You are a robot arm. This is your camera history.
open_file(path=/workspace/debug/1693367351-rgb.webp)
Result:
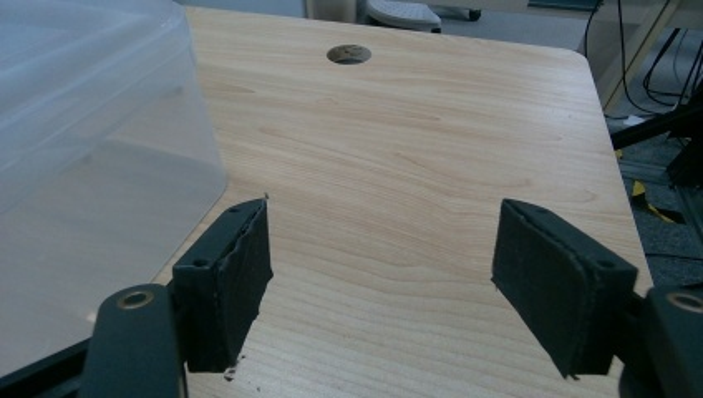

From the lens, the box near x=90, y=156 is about 0.149 m away.
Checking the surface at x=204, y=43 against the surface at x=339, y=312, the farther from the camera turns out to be the surface at x=204, y=43.
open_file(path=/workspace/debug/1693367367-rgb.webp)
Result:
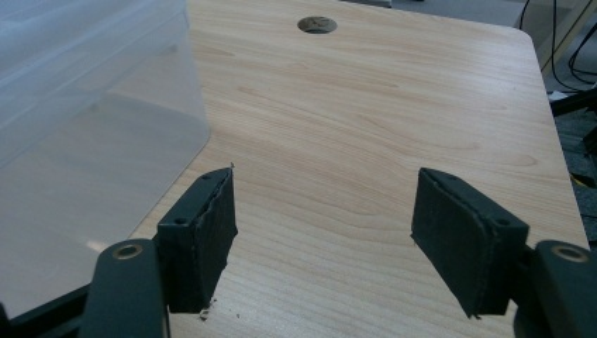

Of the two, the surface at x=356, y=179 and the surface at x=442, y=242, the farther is the surface at x=356, y=179.
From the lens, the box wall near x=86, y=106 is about 0.136 m away.
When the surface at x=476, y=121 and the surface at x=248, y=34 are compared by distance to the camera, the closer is the surface at x=476, y=121.
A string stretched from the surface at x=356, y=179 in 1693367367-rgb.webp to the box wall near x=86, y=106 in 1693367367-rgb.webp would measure 0.164 m.
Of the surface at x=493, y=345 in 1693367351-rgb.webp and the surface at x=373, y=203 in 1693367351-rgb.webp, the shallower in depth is the surface at x=493, y=345 in 1693367351-rgb.webp.
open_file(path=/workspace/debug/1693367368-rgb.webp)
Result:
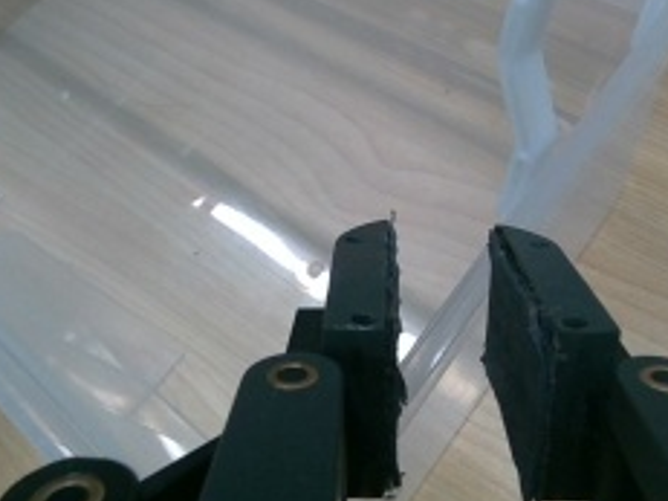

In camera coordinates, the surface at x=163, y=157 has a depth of 0.271 m.
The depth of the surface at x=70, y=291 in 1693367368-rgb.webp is 0.250 m.
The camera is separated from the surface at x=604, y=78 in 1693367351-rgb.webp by 1.261 m.
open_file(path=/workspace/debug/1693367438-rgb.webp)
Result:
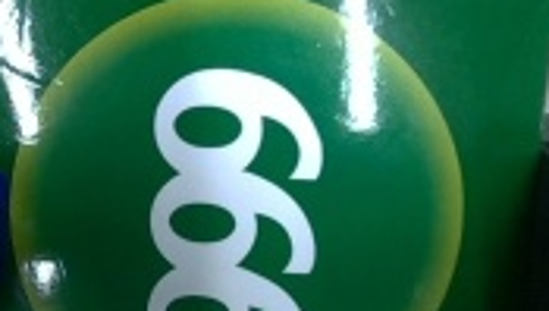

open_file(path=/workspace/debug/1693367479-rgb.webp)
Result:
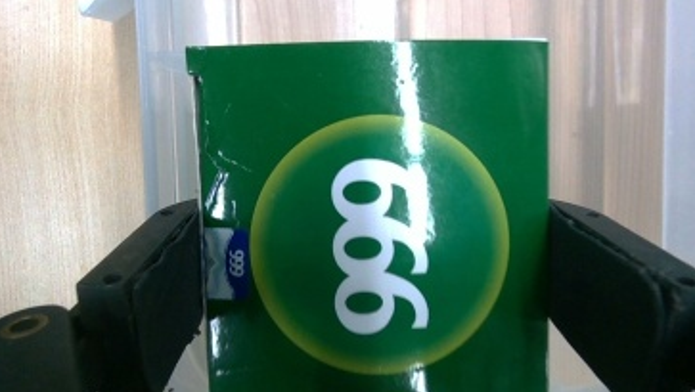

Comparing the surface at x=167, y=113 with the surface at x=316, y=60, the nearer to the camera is the surface at x=316, y=60.
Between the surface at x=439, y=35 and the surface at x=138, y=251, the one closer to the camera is the surface at x=138, y=251.
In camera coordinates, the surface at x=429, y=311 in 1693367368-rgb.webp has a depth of 0.212 m.
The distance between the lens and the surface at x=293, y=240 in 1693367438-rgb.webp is 0.086 m.
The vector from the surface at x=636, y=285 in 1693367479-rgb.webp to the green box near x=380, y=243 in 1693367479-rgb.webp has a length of 0.043 m.
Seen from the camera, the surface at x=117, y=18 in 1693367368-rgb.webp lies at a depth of 0.321 m.
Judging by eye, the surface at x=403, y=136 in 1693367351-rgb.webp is 0.291 m from the camera.
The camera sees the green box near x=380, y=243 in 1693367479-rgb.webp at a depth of 0.084 m.
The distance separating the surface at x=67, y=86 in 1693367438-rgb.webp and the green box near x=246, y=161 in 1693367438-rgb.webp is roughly 0.023 m.
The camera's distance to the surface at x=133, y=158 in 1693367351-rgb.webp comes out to 0.171 m.
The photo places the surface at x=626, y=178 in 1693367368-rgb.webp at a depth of 0.218 m.
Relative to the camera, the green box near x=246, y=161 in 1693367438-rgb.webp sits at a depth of 0.083 m.
